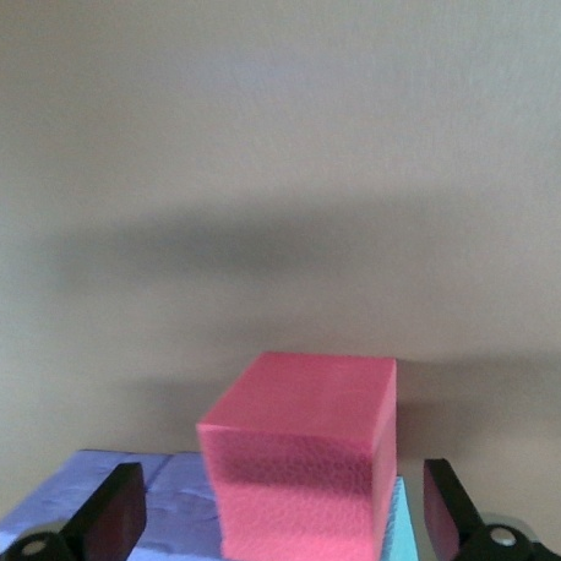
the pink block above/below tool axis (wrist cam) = Up 0.6 inches.
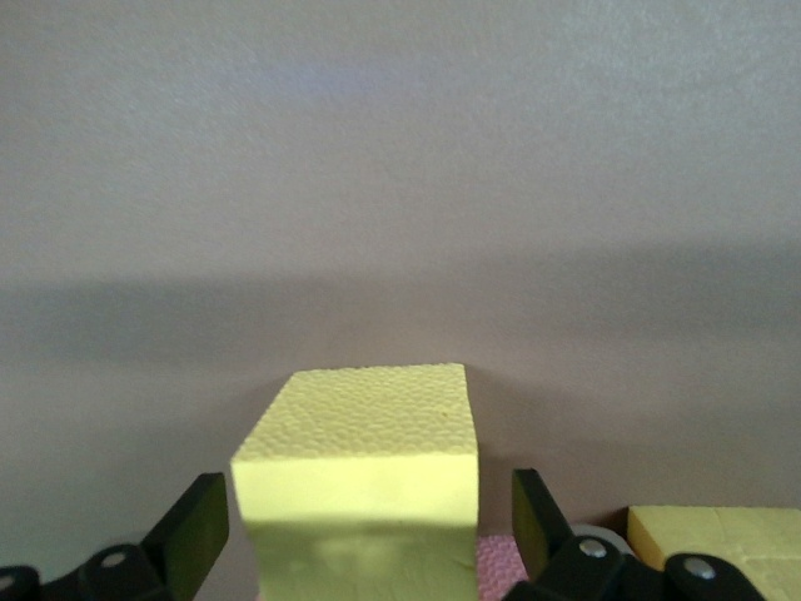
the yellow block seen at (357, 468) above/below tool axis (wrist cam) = Up 1.0 inches.
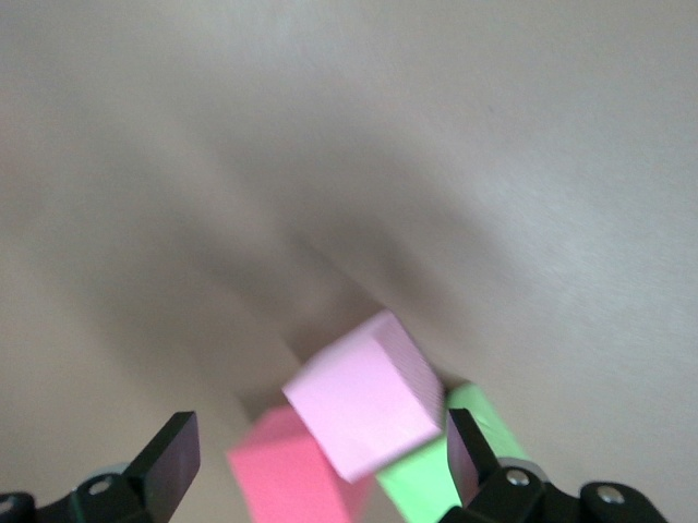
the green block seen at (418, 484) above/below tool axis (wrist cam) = Down 2.3 inches.
